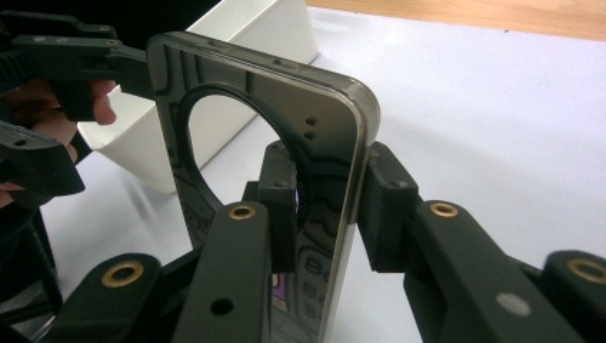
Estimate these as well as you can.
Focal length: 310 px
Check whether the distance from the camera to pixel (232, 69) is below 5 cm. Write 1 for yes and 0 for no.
0
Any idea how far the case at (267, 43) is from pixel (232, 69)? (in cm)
28.7 cm.
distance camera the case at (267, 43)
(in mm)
343 mm.
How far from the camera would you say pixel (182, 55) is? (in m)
0.085 m.
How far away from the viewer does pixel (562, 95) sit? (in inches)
9.7 in.
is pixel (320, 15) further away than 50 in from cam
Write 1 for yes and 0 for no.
0
